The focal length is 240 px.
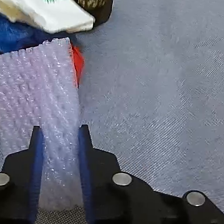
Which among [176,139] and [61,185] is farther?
[176,139]

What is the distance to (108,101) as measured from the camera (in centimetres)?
16.4

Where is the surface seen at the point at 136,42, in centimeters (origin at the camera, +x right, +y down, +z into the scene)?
(2.1, -5.4, 18.6)

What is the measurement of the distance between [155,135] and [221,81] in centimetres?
6.1

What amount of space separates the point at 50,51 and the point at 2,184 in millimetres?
74

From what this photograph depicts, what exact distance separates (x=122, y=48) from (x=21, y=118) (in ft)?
0.330

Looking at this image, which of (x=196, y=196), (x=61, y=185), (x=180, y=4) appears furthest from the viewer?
(x=180, y=4)

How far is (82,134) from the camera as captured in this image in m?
0.111

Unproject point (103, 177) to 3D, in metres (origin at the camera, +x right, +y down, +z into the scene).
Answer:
(-0.002, 0.023, 0.085)

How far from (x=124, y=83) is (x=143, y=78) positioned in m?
0.014

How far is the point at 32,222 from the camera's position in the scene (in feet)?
0.221

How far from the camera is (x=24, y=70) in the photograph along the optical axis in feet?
0.400

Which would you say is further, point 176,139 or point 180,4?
point 180,4

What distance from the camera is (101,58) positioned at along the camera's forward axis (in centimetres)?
18.4

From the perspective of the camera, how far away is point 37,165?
0.090 meters

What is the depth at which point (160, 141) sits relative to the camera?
14.5 cm

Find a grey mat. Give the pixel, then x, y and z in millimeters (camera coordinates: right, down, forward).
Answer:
(171, 69), at (43, -29, 169)

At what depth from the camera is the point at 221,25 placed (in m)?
0.180
